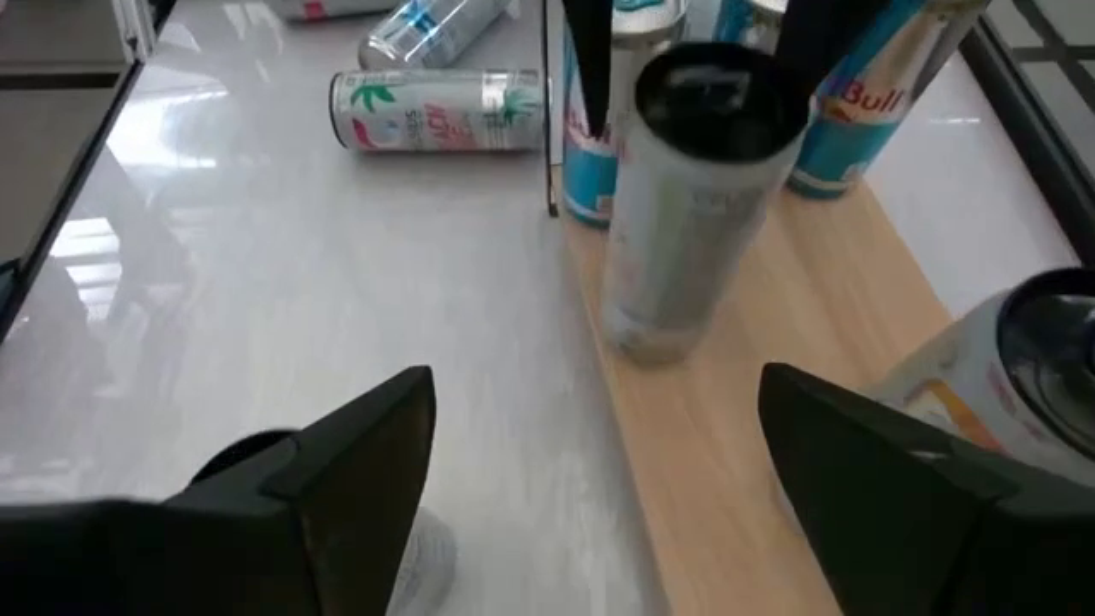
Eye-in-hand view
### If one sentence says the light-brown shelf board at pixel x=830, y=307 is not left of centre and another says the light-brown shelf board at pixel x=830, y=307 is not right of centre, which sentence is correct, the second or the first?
The first

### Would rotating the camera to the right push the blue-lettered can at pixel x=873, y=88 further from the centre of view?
No

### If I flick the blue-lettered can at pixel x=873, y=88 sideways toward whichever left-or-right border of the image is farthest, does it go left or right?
Left

